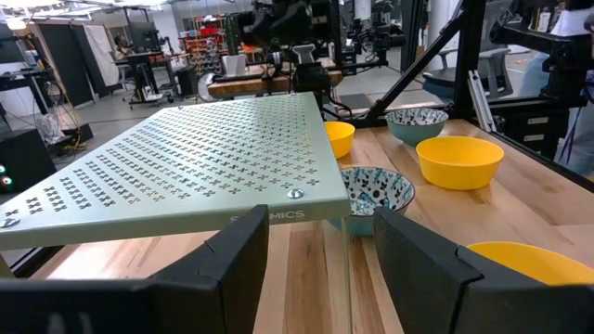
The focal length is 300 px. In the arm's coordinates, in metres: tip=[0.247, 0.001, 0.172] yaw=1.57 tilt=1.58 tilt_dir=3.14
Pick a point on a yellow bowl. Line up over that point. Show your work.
Yellow bowl: pixel (460, 170)
Where the gripper would land: (332, 275)
Gap right in the picture ≈ 0.205 m
Gap up in the picture ≈ 0.301 m
Picture right, in the arm's axes = (cos(yaw), sin(yaw)) = (cos(1.57), sin(1.57)) = (0.001, 1.000)
Picture up, in the arm's axes = (-sin(yaw), cos(yaw)) = (-1.000, 0.001)
Move = gap right × picture right + gap up × picture up = 0.205 × (0.001, 1.000) + 0.301 × (-1.000, 0.001) = (-0.301, 0.205) m
Target = tip + move = (0.247, 0.001) + (-0.301, 0.205) = (-0.054, 0.206) m
Length of the move = √((-0.301)² + 0.205²) = 0.364 m
Already lined up (within 0.02 m)? 0.364 ≥ 0.02, so no
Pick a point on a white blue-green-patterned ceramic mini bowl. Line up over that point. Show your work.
White blue-green-patterned ceramic mini bowl: pixel (378, 186)
Where the gripper would land: (332, 275)
Gap right in the picture ≈ 0.085 m
Gap up in the picture ≈ 0.285 m
Picture right, in the arm's axes = (cos(yaw), sin(yaw)) = (cos(1.57), sin(1.57)) = (0.001, 1.000)
Picture up, in the arm's axes = (-sin(yaw), cos(yaw)) = (-1.000, 0.001)
Move = gap right × picture right + gap up × picture up = 0.085 × (0.001, 1.000) + 0.285 × (-1.000, 0.001) = (-0.285, 0.085) m
Target = tip + move = (0.247, 0.001) + (-0.285, 0.085) = (-0.038, 0.086) m
Length of the move = √((-0.285)² + 0.085²) = 0.297 m
Already lined up (within 0.02 m)? 0.297 ≥ 0.02, so no
